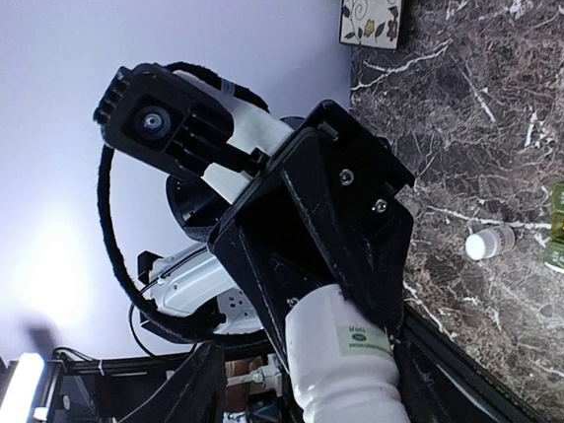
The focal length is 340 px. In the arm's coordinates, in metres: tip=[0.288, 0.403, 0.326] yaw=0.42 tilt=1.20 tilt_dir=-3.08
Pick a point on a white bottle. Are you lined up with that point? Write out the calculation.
White bottle: at (342, 366)
Where the gripper would land if lowered straight down: (307, 358)
Offset right in the picture ≈ 0.020 m
Offset up in the picture ≈ 0.010 m (as if seen from straight overhead; perspective puts the point's pixel below the landing spot)
Picture right, in the arm's axes = (cos(yaw), sin(yaw)) = (cos(0.42), sin(0.42)) = (0.913, 0.408)
Picture up, in the arm's axes = (-sin(yaw), cos(yaw)) = (-0.408, 0.913)
Move = offset right · picture right + offset up · picture up = 0.020 · (0.913, 0.408) + 0.010 · (-0.408, 0.913) = (0.014, 0.017) m
Target = tip + move = (0.288, 0.403) + (0.014, 0.017) = (0.302, 0.420) m
Length of the move = √(0.014² + 0.017²) = 0.022 m
Lined up (within 0.02 m)? 0.022 ≥ 0.02, so no
